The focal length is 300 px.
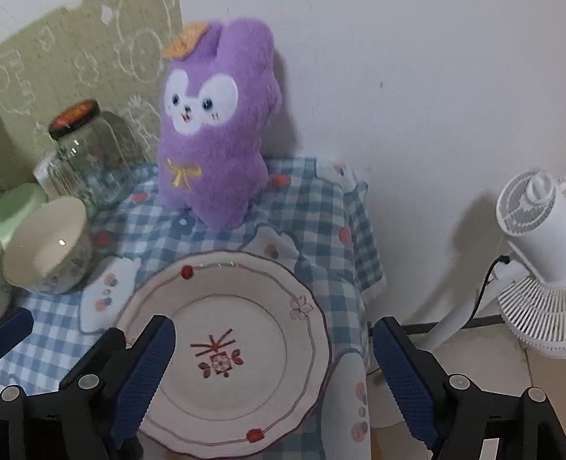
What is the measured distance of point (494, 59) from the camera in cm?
27.1

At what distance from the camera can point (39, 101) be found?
12.43 inches

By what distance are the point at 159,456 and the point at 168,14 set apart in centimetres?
44.1

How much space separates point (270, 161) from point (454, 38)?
0.298 metres

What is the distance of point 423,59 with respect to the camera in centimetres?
29.3

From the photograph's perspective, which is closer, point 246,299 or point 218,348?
point 218,348

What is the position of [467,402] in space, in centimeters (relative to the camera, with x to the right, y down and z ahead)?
(5.2, 4.7, 6.1)

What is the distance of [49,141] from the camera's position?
37.4 centimetres

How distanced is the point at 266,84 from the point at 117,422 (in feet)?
0.909

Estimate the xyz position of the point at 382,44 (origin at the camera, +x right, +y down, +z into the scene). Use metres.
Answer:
(0.117, -0.216, 0.287)

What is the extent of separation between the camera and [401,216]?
50.1cm

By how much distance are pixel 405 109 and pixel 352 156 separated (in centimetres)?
10.4

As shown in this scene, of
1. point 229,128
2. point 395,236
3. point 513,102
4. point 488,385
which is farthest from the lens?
point 488,385

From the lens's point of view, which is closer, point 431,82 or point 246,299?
point 246,299

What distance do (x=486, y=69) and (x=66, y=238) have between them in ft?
1.879

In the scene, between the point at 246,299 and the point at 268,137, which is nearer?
the point at 246,299

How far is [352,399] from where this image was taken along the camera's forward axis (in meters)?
0.205

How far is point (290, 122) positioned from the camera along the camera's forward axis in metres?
0.375

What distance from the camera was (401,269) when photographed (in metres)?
0.625

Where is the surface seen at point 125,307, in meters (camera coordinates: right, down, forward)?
(-0.140, 0.068, 0.234)

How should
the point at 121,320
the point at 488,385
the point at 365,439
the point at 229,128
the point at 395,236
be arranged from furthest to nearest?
the point at 488,385
the point at 395,236
the point at 229,128
the point at 121,320
the point at 365,439

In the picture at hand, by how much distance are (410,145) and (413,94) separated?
81mm

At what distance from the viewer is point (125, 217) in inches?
13.96
